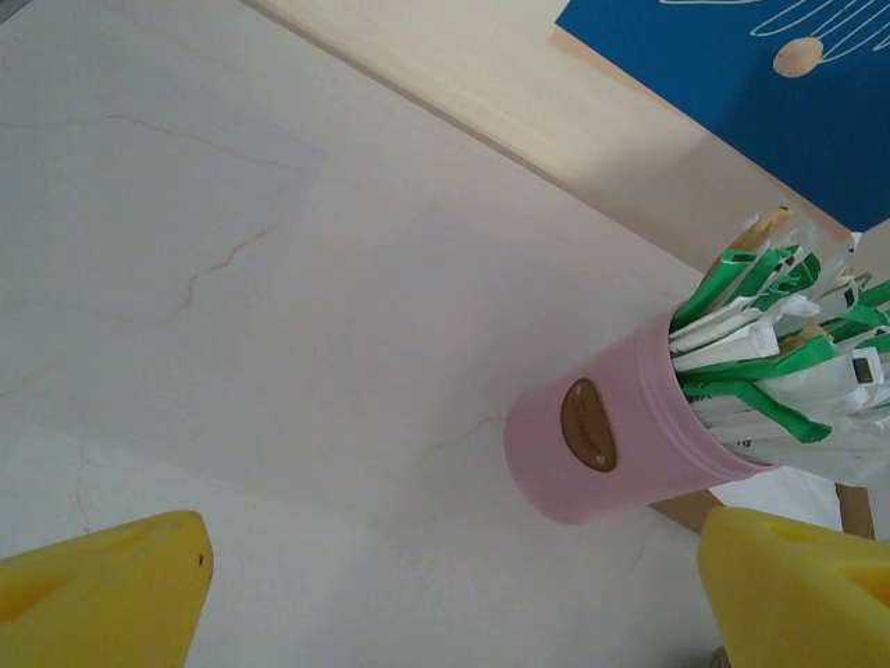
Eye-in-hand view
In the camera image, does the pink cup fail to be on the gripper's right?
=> no
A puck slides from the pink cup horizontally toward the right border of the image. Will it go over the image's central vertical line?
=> no
